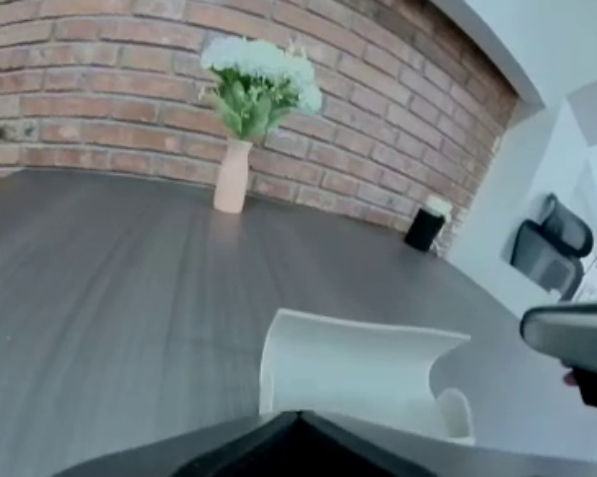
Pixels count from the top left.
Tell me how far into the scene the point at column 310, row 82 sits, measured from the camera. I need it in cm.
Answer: I'd estimate 35.4 cm.
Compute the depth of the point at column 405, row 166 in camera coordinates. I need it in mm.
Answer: Approximately 748 mm.
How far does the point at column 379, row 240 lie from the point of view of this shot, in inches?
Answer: The point at column 379, row 240 sits about 24.7 in away.
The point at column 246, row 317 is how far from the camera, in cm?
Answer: That's 21.7 cm.
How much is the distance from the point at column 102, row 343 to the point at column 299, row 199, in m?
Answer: Best guess: 0.601 m.
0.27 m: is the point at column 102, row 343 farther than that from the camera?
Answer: no
